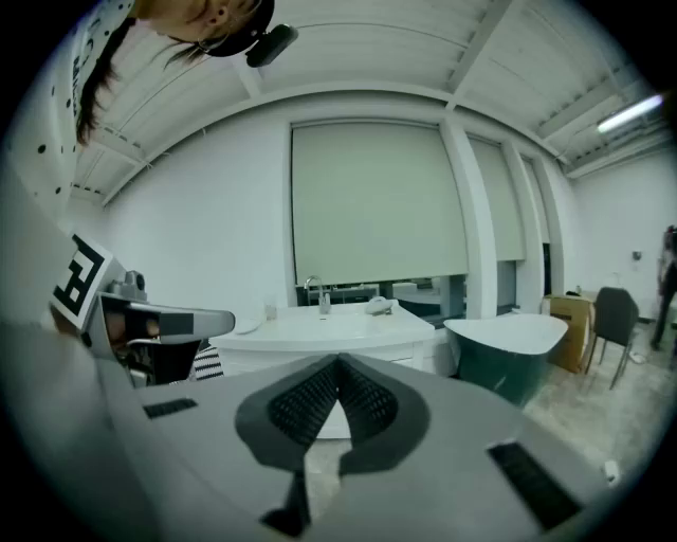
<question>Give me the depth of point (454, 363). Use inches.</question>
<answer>Somewhere near 42.5 inches.</answer>
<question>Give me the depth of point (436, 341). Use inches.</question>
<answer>Somewhere near 44.5 inches.</answer>
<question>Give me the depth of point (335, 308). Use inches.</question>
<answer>Somewhere near 42.3 inches.</answer>
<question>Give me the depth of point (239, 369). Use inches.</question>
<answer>Somewhere near 24.1 inches.</answer>
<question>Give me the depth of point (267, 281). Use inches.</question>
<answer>Somewhere near 42.4 inches.</answer>
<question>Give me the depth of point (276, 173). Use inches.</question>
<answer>Somewhere near 42.1 inches.</answer>
